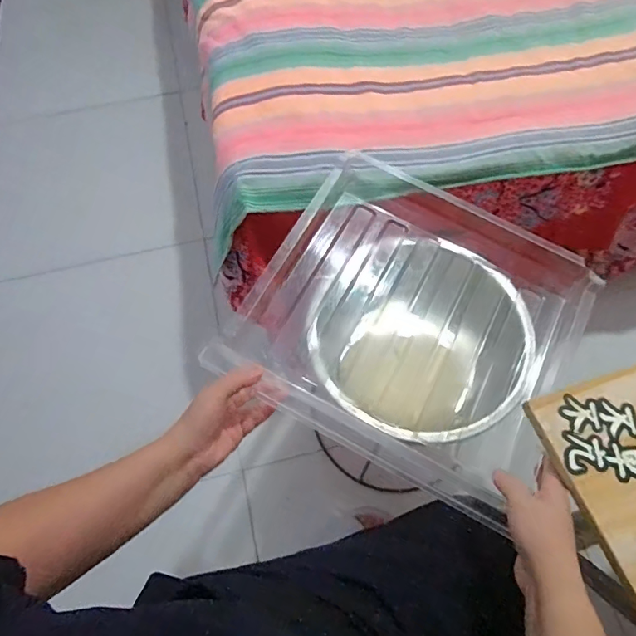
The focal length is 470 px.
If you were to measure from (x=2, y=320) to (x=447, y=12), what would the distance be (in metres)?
1.189

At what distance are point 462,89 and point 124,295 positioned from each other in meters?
0.989

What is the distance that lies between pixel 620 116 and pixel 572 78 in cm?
9.5

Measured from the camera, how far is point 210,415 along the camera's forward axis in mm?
462

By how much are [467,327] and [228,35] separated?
0.615 metres

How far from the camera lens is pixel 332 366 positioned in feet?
1.898

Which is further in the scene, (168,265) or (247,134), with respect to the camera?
(168,265)

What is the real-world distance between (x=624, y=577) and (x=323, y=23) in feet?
2.710

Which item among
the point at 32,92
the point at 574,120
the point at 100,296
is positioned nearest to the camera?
the point at 574,120

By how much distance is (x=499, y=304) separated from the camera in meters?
0.612

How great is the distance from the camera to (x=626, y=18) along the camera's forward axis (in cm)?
76.6

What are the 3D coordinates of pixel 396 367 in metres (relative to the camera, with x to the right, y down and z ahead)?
(0.097, 0.061, 0.575)

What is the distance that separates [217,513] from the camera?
2.946 feet

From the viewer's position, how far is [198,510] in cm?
89.1

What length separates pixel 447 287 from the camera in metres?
0.617

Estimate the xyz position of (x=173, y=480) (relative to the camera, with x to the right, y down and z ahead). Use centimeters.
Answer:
(-13.6, 15.3, 43.7)

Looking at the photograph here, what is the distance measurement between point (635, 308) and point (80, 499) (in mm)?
1392

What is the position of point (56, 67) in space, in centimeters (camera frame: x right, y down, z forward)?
(-82.8, -79.1, 147.0)

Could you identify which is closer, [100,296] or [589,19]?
[589,19]

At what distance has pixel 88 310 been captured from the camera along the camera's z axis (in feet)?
4.117

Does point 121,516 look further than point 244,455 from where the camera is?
No

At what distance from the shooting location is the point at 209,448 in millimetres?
459

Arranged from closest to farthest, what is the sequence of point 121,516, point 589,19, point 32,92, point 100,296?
point 121,516 → point 589,19 → point 100,296 → point 32,92
